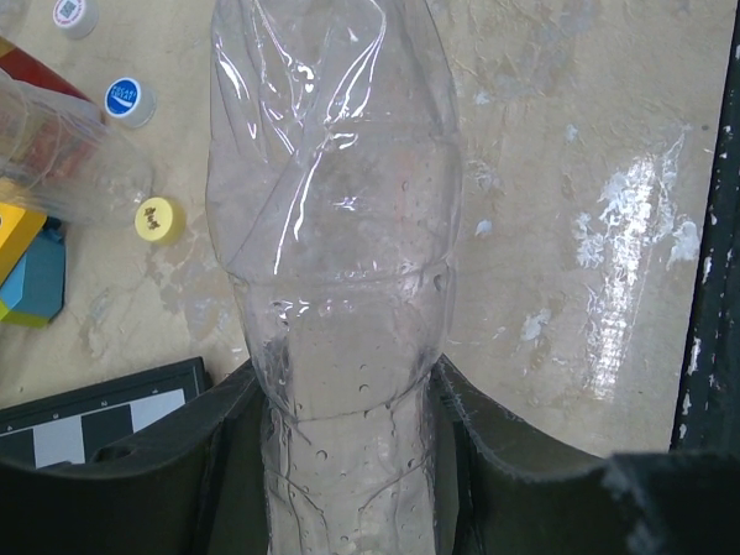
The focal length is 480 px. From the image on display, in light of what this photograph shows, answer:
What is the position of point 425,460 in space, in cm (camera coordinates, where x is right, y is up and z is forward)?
(1.1, -3.6, 9.5)

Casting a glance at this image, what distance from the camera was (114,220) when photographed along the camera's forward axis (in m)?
0.31

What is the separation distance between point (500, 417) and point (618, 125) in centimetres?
22.6

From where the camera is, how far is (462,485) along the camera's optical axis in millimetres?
75

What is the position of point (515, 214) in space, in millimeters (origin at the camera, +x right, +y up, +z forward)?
(80, 34, 262)

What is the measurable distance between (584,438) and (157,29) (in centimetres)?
38.2

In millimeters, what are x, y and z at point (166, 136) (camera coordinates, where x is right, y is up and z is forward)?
(-139, 96, 329)

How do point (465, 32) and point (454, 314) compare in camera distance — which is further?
point (465, 32)

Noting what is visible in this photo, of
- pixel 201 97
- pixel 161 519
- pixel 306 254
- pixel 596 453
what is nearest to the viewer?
pixel 161 519

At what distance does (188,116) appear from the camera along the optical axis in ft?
1.07

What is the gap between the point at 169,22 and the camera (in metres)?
0.34

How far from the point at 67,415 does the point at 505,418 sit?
11.70 inches

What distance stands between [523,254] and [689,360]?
3.72 inches

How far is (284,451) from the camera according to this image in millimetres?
91

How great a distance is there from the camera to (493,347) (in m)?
0.25

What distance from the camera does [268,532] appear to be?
0.11 m

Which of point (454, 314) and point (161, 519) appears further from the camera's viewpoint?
point (454, 314)

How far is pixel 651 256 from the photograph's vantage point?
0.789 ft

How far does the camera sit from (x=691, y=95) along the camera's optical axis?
0.810 ft

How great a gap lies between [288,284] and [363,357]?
0.062ft

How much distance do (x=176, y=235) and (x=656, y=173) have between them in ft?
0.93

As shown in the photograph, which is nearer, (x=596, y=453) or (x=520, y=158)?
(x=596, y=453)

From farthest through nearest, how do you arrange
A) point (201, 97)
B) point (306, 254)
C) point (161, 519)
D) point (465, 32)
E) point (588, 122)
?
point (201, 97)
point (465, 32)
point (588, 122)
point (306, 254)
point (161, 519)
